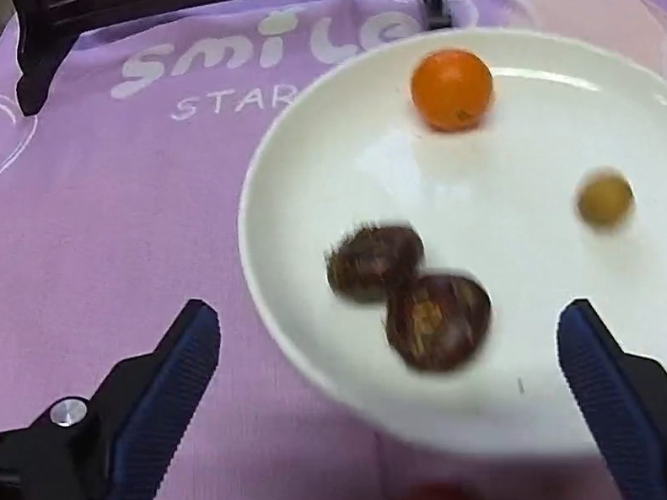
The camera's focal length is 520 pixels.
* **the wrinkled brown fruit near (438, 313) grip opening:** 4.0 cm.
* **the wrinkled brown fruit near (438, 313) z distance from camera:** 19.3 cm.
